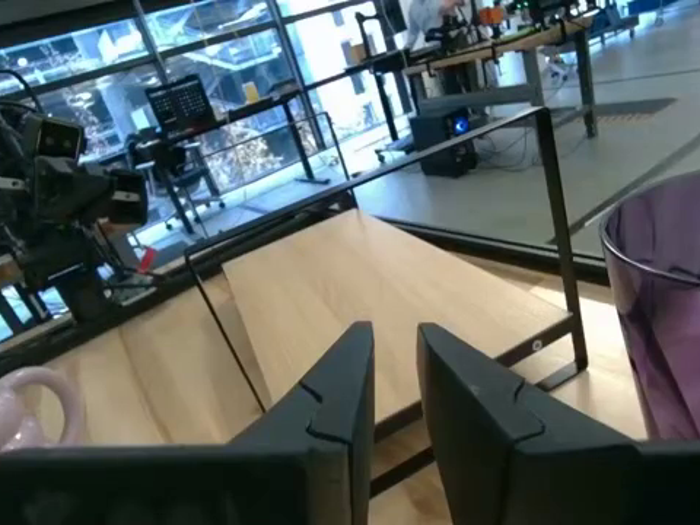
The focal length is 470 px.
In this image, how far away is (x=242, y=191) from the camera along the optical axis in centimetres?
442.5

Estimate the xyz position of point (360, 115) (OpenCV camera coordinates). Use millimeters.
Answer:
(108, -1410, 4558)

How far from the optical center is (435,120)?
3726 millimetres

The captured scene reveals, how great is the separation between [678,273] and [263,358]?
29.5 cm

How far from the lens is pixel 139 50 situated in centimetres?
390.9

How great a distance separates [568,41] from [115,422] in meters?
3.998

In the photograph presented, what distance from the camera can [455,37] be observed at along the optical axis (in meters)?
3.441

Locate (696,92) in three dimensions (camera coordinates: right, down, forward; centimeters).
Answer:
(281.4, -137.9, 373.7)

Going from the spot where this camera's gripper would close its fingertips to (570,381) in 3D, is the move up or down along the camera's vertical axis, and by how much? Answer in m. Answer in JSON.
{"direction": "down", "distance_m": 0.063}

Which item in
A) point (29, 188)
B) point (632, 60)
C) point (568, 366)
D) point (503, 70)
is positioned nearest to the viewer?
point (568, 366)

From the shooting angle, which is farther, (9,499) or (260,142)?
(260,142)

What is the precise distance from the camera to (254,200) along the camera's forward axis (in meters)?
4.420

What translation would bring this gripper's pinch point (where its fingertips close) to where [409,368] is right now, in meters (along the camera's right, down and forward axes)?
(0.026, 0.051, 0.203)

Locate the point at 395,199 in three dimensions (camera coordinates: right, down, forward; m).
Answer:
(0.368, -0.505, 3.775)

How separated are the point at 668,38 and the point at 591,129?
136.6 cm

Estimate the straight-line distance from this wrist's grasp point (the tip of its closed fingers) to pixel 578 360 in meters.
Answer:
0.267

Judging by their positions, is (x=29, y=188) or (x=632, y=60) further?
(x=632, y=60)

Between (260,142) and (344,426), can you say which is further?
(260,142)

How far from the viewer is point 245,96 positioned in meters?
4.251

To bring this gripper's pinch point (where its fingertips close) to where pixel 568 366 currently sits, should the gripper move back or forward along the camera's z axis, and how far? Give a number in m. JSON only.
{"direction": "forward", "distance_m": 0.223}

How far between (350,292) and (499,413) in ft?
1.230

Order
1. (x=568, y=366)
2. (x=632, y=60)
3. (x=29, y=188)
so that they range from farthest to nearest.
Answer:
(x=632, y=60)
(x=29, y=188)
(x=568, y=366)

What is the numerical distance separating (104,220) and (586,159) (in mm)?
3381

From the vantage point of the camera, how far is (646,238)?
17.6cm

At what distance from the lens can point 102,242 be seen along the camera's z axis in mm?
659

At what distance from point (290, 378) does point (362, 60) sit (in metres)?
4.336

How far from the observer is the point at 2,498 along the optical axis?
0.035 m
